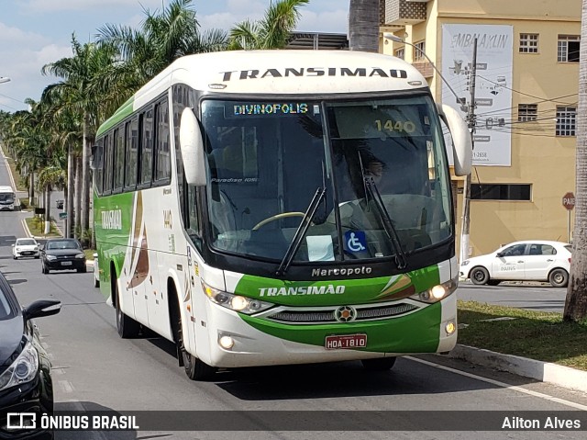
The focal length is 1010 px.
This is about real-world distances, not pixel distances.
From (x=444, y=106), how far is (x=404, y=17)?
41115 millimetres

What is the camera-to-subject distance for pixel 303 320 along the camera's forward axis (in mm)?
10047

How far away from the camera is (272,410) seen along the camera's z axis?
9828mm

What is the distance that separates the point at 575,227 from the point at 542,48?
3917 cm

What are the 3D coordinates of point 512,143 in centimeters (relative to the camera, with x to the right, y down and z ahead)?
(1093, -380, 5066)

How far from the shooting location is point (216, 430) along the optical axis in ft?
29.0

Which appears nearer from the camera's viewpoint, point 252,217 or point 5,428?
point 5,428

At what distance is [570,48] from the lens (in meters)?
51.2

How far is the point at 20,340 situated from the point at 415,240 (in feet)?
14.3

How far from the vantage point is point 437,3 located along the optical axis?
4997 centimetres

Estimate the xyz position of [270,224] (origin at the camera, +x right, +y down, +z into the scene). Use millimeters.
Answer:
(-234, 46, 10141)

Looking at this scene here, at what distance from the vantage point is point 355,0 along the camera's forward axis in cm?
1961

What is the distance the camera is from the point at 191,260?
10773 millimetres

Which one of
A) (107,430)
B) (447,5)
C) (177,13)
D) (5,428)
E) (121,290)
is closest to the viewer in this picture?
(5,428)

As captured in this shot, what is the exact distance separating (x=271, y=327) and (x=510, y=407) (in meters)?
2.42

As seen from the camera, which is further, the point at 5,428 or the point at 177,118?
the point at 177,118

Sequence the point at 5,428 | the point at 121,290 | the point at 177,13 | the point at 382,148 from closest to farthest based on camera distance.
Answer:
the point at 5,428
the point at 382,148
the point at 121,290
the point at 177,13

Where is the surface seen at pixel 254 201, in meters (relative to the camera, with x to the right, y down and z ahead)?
(-0.39, -0.18, 10.22)

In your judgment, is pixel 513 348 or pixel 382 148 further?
pixel 513 348

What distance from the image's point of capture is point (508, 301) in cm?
2391

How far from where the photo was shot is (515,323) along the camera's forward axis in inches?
589

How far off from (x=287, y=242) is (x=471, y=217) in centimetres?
4097

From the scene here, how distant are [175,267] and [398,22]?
42.2 meters
